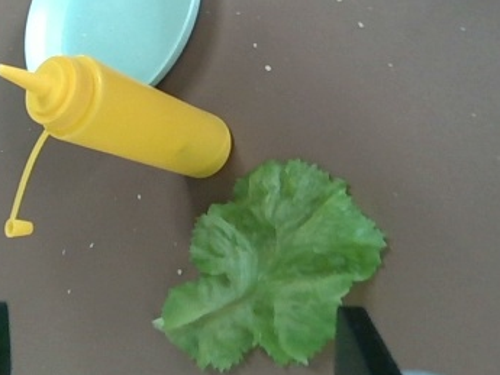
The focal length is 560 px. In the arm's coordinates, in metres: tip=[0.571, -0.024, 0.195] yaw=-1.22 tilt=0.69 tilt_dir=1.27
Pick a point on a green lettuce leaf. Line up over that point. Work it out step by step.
Green lettuce leaf: pixel (277, 254)
Spot straight below the gripper: (381, 295)
Gap right in the picture: about -0.060 m
Gap up in the picture: about 0.025 m
Picture right, in the arm's axes = (cos(yaw), sin(yaw)) = (cos(-1.22), sin(-1.22)) = (0.344, -0.939)
Picture up, in the arm's axes = (-sin(yaw), cos(yaw)) = (0.939, 0.344)
Move = gap right * picture right + gap up * picture up = -0.060 * (0.344, -0.939) + 0.025 * (0.939, 0.344) = (0.003, 0.065) m
New position = tip + move = (0.571, -0.024) + (0.003, 0.065) = (0.574, 0.041) m
Distance to move = sqrt(0.003^2 + 0.065^2) = 0.065 m
Lined up before moving (within 0.02 m)? 0.065 >= 0.02, so no
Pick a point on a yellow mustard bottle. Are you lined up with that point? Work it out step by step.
Yellow mustard bottle: pixel (87, 104)
Spot straight below the gripper: (381, 295)
Gap right in the picture: about -0.102 m
Gap up in the picture: about 0.098 m
Picture right, in the arm's axes = (cos(yaw), sin(yaw)) = (cos(-1.22), sin(-1.22)) = (0.344, -0.939)
Picture up, in the arm's axes = (-sin(yaw), cos(yaw)) = (0.939, 0.344)
Move = gap right * picture right + gap up * picture up = -0.102 * (0.344, -0.939) + 0.098 * (0.939, 0.344) = (0.057, 0.129) m
New position = tip + move = (0.571, -0.024) + (0.057, 0.129) = (0.628, 0.105) m
Distance to move = sqrt(0.057^2 + 0.129^2) = 0.141 m
Lined up (within 0.02 m)? 0.141 >= 0.02, so no
